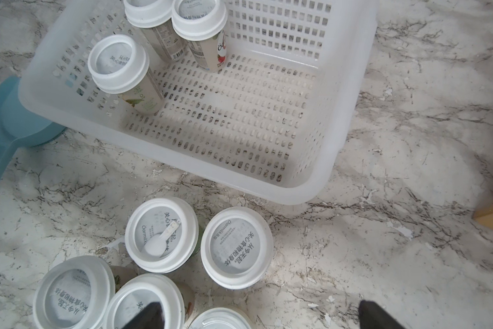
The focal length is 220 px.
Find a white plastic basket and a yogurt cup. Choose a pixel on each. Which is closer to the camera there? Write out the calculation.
White plastic basket: pixel (251, 126), depth ≈ 31.9 cm
Yogurt cup: pixel (118, 65), depth ≈ 26.6 cm
Depths: 26.6 < 31.9
Closer: yogurt cup
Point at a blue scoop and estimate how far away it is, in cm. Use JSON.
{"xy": [11, 126], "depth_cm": 34.8}
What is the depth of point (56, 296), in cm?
20.5
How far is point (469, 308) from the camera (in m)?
0.244
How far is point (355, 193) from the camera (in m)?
0.286
